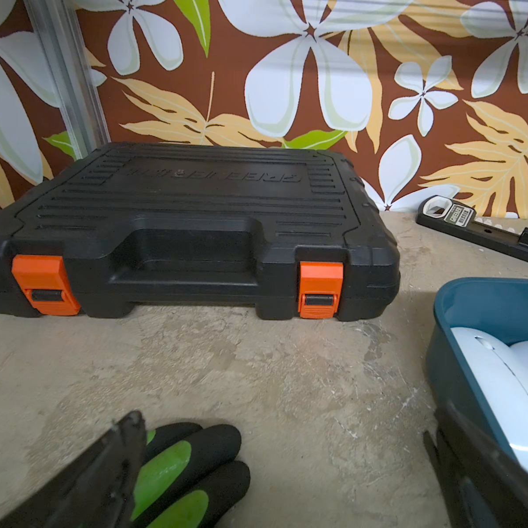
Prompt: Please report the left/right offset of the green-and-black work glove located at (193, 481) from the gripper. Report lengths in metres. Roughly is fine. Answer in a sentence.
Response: The left/right displacement of the green-and-black work glove located at (193, 481) relative to the tool tip is 0.06m to the left.

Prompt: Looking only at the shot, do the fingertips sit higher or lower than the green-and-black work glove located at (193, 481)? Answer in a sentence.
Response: In the shot, the fingertips appear higher than the green-and-black work glove located at (193, 481).

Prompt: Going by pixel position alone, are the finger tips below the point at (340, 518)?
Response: No.

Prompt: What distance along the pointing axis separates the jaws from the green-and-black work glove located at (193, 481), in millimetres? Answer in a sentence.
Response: Looking down the gripper's axis, the fingertips are behind the green-and-black work glove located at (193, 481) by 31mm.

